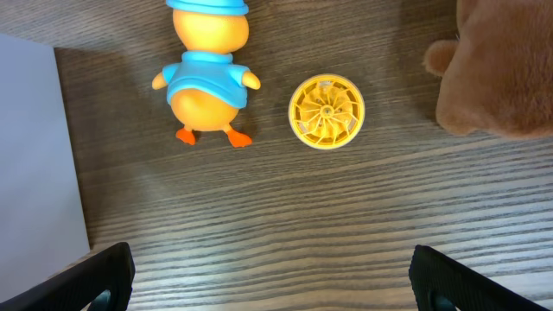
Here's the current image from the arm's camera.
Operator: Excluding the object nearer the right edge of the view, which one remains, the duck or the yellow disc?
Robot: the duck
Operator: If you listed the objects in the order a Hebrew reader scans a line, which comes last, the duck or the brown plush toy?
Robot: the duck
Operator: Leave the rightmost of the two items and take the other. Which one gets taken, the brown plush toy or the yellow disc?
Robot: the yellow disc
